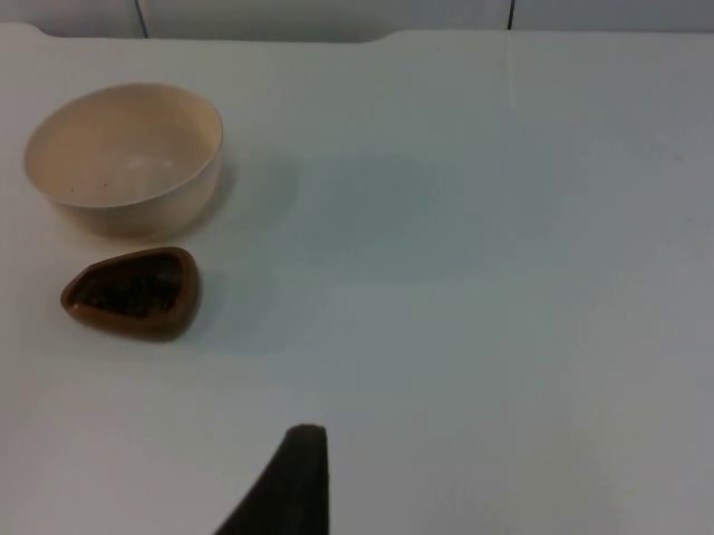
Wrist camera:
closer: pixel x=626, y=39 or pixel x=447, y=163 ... Pixel x=447, y=163.
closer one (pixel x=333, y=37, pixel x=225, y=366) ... Pixel x=225, y=366.
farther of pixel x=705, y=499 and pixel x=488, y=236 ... Pixel x=488, y=236.
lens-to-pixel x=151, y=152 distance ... 23.0 in.
